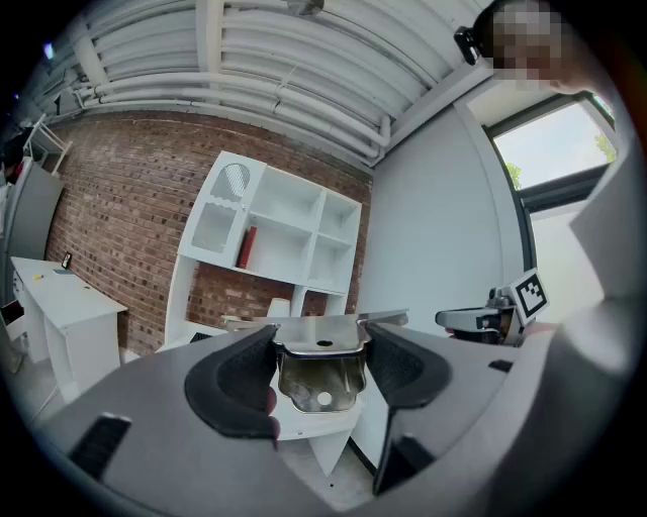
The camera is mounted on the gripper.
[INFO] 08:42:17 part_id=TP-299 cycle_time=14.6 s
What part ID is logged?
The logged part ID is TP-299.

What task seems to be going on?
A gripper seems to be holding and moving a bent metal part.

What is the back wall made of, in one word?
Brick

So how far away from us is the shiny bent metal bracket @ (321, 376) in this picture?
around 6.8 centimetres

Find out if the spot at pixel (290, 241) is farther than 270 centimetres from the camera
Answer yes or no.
no

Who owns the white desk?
I can't tell from the photo who owns the white desk.

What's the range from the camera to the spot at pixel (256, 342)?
around 6.2 centimetres

